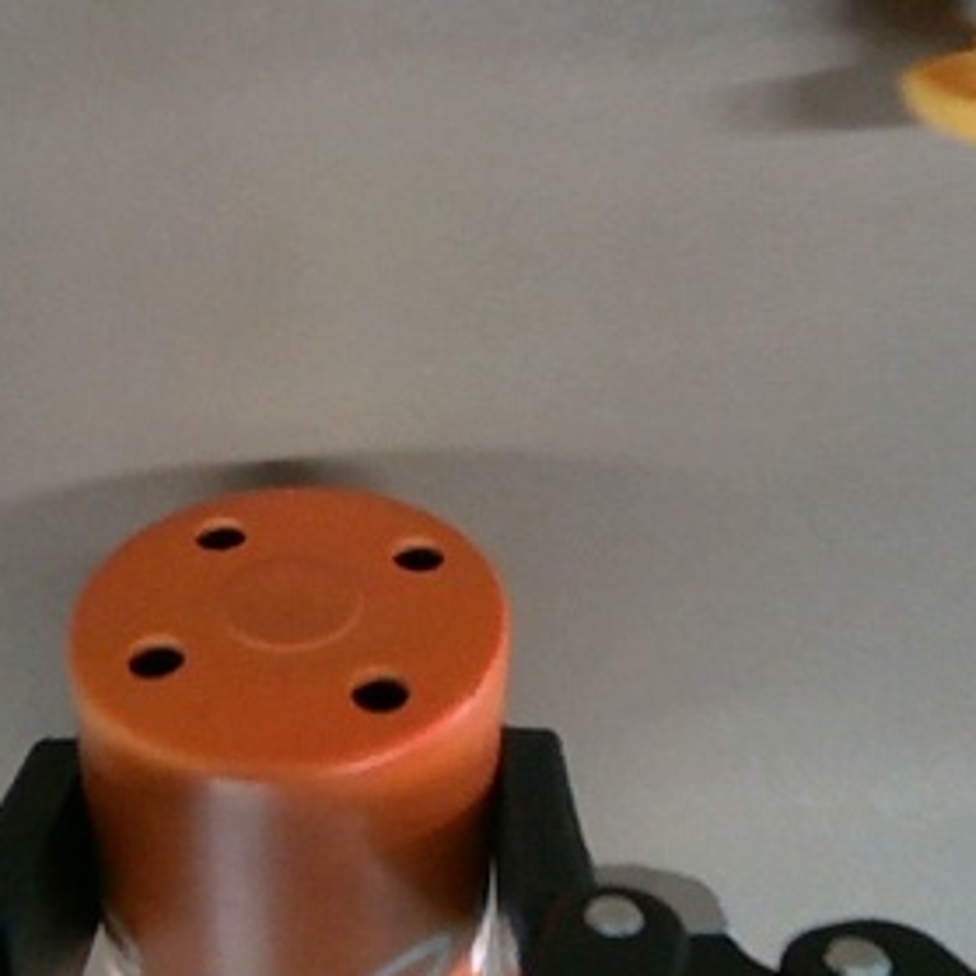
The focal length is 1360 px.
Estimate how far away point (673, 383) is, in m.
0.171
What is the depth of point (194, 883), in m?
0.127
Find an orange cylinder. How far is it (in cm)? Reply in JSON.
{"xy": [288, 655], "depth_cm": 13.3}
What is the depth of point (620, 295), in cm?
16.5
